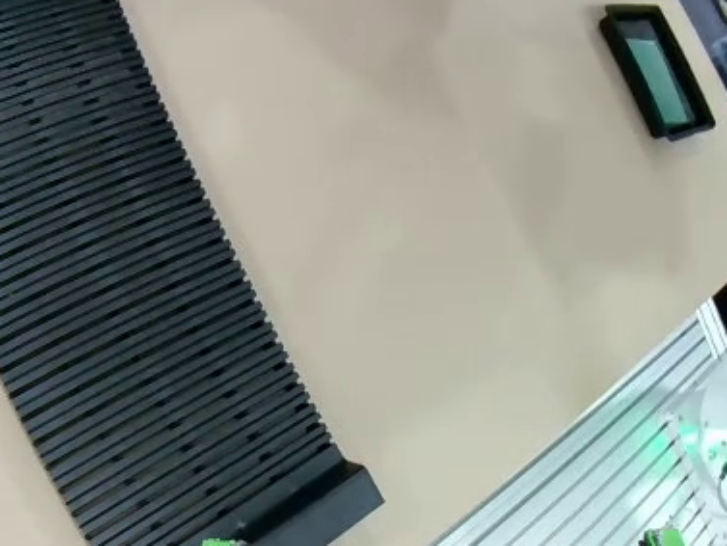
Q: Depth difference? the tray seen at x=623, y=27 vs. the black slotted rack seen at x=101, y=269. [cm] Format: JSON
A: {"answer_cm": 41}
Q: Depth difference? pixel x=662, y=188 vs. pixel x=515, y=309. [cm] Format: JSON
A: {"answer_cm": 17}
Q: Depth difference? pixel x=425, y=355 vs. pixel x=224, y=296. [cm] Format: JSON
A: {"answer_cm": 9}
Q: Depth difference? pixel x=527, y=49 vs. pixel x=554, y=415. [cm] Format: JSON
A: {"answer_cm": 12}
